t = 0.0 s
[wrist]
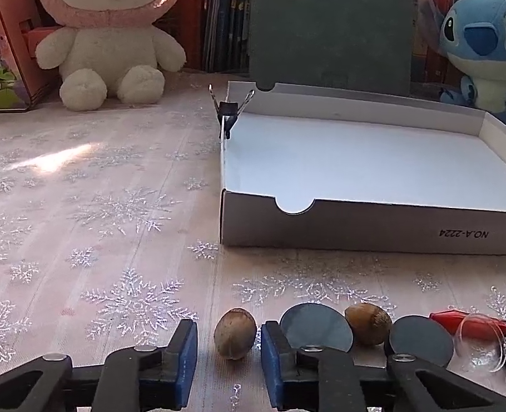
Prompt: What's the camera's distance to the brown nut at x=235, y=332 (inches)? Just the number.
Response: 6.2

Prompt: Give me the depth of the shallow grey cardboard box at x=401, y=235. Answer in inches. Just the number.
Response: 9.0

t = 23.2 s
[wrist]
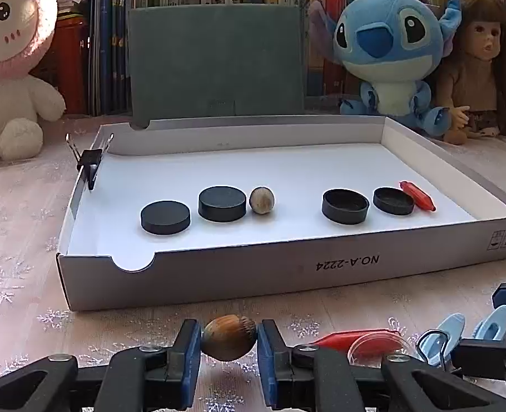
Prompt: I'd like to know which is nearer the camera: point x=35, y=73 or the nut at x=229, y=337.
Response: nut at x=229, y=337

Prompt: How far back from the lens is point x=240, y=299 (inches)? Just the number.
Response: 8.3

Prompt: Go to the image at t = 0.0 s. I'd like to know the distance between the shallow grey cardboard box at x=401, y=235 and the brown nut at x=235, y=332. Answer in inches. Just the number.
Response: 4.7

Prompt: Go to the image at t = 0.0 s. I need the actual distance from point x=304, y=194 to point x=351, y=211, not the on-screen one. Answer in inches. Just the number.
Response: 2.7

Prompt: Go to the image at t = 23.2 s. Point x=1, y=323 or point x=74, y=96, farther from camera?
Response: point x=74, y=96

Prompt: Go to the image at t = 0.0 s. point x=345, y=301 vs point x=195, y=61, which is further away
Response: point x=195, y=61

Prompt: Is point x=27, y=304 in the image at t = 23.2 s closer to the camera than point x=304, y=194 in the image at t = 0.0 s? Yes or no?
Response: yes

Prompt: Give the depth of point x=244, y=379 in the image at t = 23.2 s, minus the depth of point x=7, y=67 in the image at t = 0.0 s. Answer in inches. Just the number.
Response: -8.9

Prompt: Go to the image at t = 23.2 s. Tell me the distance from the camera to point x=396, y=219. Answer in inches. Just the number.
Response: 11.7

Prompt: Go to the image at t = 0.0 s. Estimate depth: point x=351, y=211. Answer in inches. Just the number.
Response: 8.6

